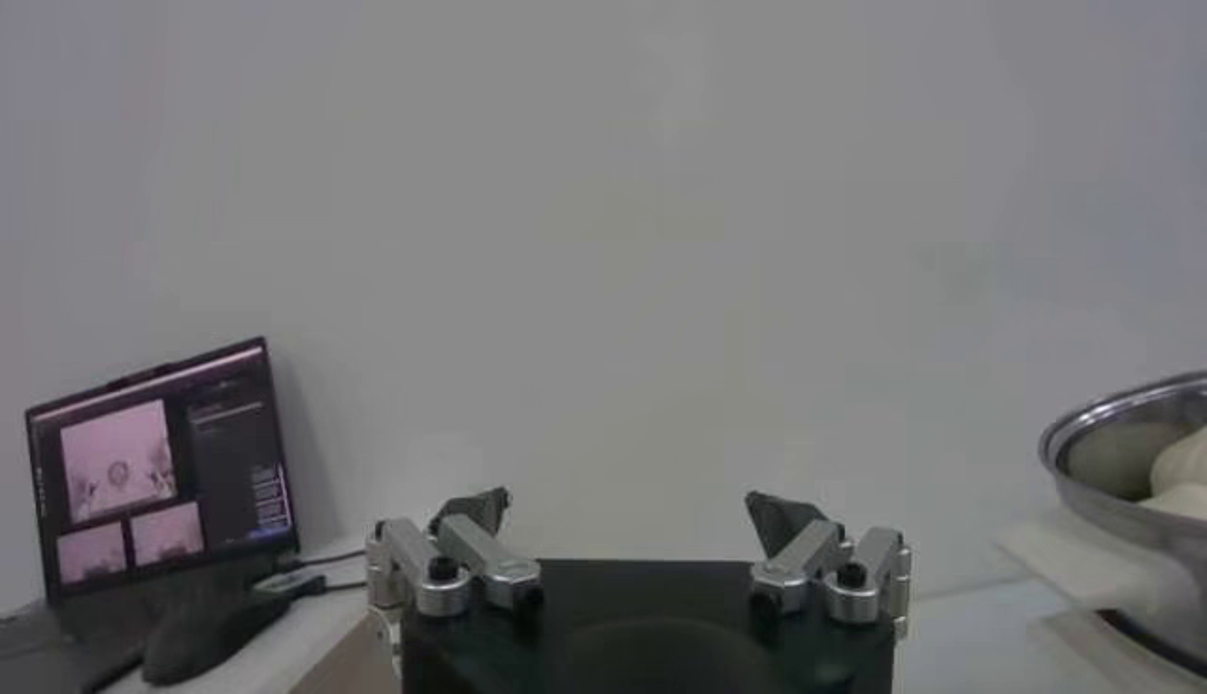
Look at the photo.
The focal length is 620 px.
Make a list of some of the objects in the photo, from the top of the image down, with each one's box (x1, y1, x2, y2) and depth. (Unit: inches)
black laptop: [0, 338, 298, 692]; 27.6 in
metal pan: [1039, 372, 1207, 656]; 15.9 in
black computer mouse: [143, 592, 292, 685]; 16.9 in

